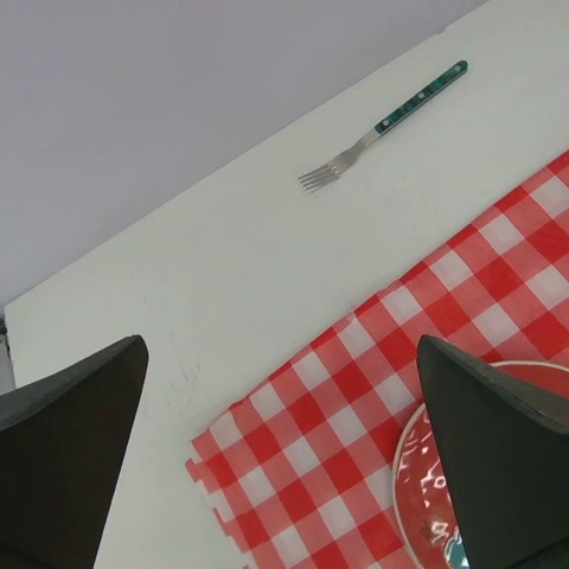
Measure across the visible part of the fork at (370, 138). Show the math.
Real size ~ 21.5 cm
Edges: (303, 188), (466, 70)
Apparent size = sqrt((466 - 303)**2 + (188 - 70)**2) = 201 px
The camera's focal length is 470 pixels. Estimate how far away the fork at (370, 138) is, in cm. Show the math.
Depth = focal length * real size / apparent size = 470 * 21.5 / 201 = 50.3 cm
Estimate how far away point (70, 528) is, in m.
0.098
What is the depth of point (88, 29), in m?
0.375
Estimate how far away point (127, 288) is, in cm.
60.7
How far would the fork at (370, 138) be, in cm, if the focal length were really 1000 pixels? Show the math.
Depth = focal length * real size / apparent size = 1000 * 21.5 / 201 = 107.0 cm
